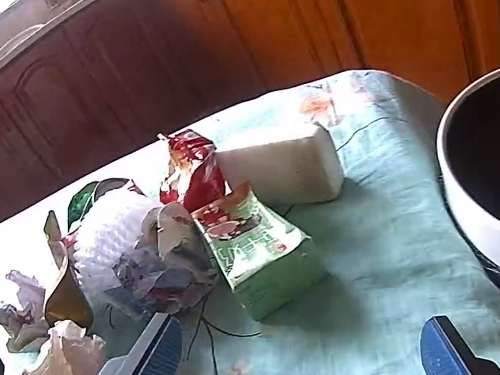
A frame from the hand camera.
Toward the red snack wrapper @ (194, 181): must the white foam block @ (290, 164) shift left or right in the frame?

Left

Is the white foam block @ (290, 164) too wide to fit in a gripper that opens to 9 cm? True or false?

False

